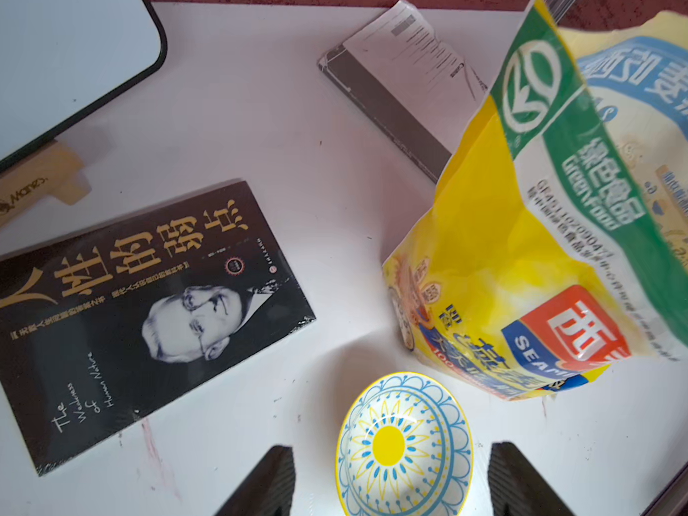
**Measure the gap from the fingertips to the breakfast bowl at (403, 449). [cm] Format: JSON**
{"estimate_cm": 24.5}

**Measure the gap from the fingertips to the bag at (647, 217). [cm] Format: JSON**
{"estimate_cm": 11.3}

